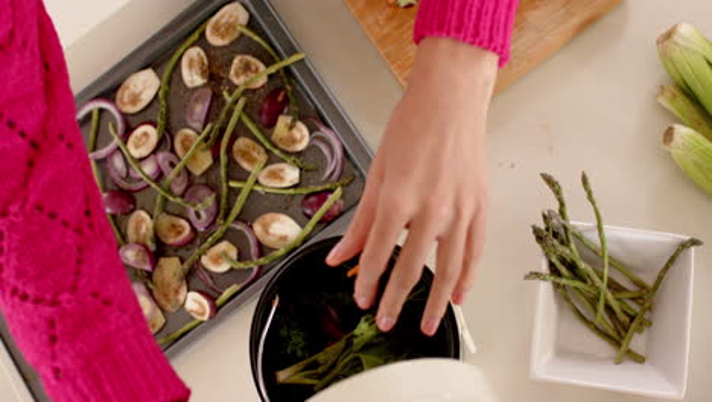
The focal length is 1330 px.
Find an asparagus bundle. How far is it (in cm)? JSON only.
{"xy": [592, 282], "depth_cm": 99.3}
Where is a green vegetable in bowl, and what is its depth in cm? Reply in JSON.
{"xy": [344, 357], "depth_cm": 96.4}
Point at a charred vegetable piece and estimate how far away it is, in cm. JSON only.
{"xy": [169, 283], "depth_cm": 104.7}
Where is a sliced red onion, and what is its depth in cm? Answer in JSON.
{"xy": [251, 248], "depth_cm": 104.3}
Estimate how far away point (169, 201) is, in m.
1.066
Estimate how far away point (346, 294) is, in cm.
97.0
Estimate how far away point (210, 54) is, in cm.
107.0
